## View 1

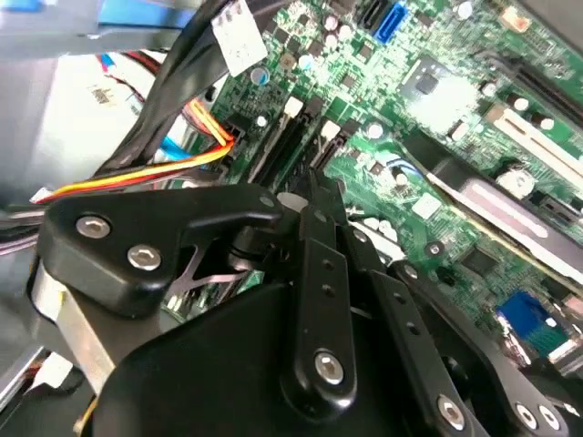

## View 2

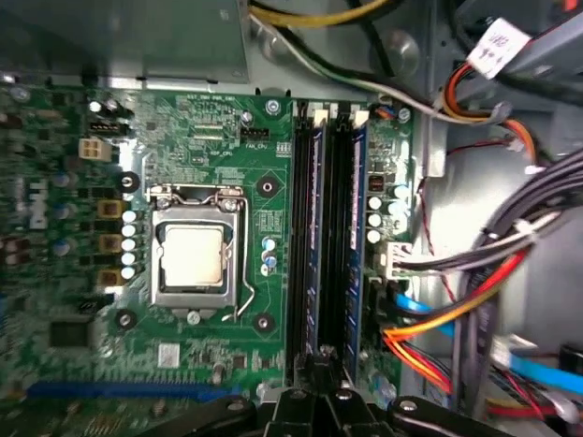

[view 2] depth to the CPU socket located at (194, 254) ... 19.7cm
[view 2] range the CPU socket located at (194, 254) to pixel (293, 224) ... 5.5cm
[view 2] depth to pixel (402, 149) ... 21.0cm
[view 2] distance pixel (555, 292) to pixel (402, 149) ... 14.3cm
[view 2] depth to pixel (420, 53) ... 21.7cm
